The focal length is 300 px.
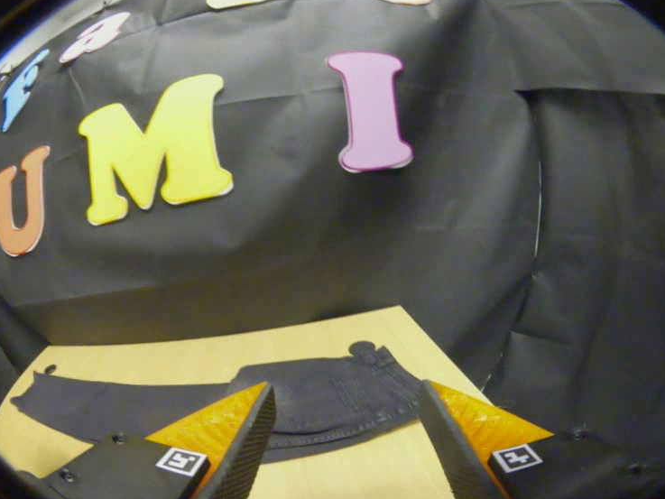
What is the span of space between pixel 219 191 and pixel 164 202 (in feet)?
0.417

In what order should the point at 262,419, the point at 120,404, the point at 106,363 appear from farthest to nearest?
the point at 106,363
the point at 120,404
the point at 262,419

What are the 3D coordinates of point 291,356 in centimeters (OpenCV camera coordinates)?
(-8.1, 23.4, 52.3)

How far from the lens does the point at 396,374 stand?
0.423 m

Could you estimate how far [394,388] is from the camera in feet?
1.279

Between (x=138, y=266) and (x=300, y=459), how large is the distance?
1.769 ft

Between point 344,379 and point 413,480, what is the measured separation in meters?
0.229

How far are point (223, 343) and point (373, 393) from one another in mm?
374

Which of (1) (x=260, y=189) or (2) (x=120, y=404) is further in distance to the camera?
(1) (x=260, y=189)

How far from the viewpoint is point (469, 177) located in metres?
0.654

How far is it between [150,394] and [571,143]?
1.173 meters

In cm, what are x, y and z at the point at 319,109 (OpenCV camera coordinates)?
(-3.0, -34.6, 56.4)

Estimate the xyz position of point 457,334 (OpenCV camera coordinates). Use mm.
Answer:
(335, 255, 698)

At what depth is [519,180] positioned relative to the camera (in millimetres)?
651

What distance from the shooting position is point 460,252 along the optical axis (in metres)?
0.682

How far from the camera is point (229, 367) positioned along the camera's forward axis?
19.56 inches

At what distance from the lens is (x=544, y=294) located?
67.2 centimetres

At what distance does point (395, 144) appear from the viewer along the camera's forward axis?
0.608 metres

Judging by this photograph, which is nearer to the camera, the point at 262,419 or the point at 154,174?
the point at 262,419

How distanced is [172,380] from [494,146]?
0.969 meters

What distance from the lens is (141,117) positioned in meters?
0.481

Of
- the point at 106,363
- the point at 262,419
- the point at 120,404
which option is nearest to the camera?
the point at 262,419
